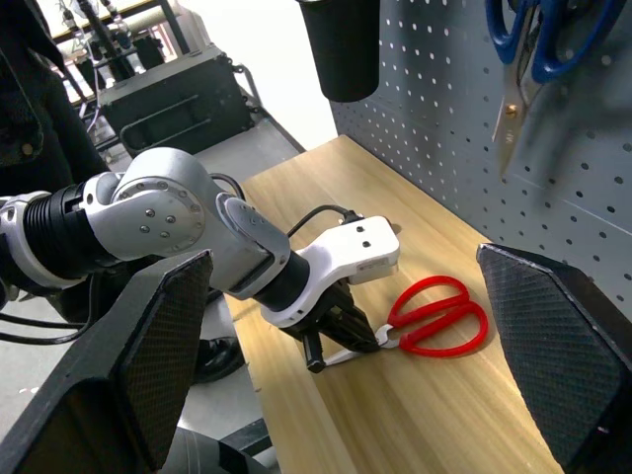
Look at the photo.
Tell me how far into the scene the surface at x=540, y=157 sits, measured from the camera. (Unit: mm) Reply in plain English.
Measured from the camera, the surface at x=540, y=157 is 297mm away.
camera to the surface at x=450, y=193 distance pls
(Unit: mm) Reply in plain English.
The range from the camera to the surface at x=450, y=193 is 456mm.
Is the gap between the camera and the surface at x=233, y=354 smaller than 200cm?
Yes
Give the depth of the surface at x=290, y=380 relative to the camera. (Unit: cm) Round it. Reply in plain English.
The z-distance from the camera to the surface at x=290, y=380 is 36cm.
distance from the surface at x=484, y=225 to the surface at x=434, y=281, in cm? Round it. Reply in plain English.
The distance separating the surface at x=484, y=225 and the surface at x=434, y=281 is roughly 9cm.
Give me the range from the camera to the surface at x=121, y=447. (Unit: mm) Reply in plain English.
The distance from the camera to the surface at x=121, y=447 is 64mm.
